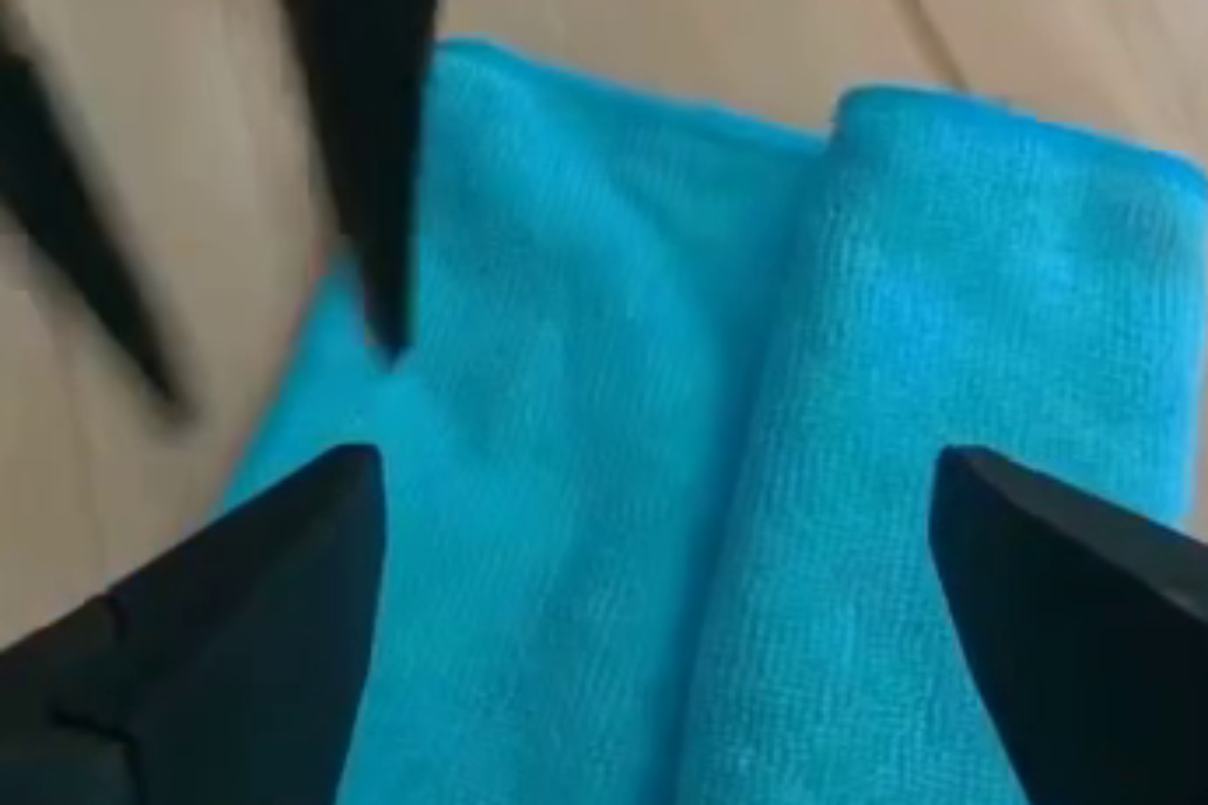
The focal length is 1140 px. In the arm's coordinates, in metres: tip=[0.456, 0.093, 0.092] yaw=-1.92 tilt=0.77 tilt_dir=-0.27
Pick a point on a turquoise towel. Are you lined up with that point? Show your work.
Turquoise towel: pixel (747, 306)
Going straight down, the gripper lands at: (693, 630)
Offset right in the image: about 0.013 m
Offset up in the image: about 0.062 m
Image right, in the arm's axes = (cos(yaw), sin(yaw)) = (cos(-1.92), sin(-1.92)) = (-0.342, -0.940)
Image up, in the arm's axes = (-sin(yaw), cos(yaw)) = (0.940, -0.342)
Move = offset right * image right + offset up * image up = 0.013 * (-0.342, -0.940) + 0.062 * (0.940, -0.342) = (0.054, -0.033) m
Target = tip + move = (0.456, 0.093) + (0.054, -0.033) = (0.510, 0.060) m
Distance to move = sqrt(0.054^2 + (-0.033)^2) = 0.063 m
Lined up (within 0.02 m)? 0.063 >= 0.02, so no
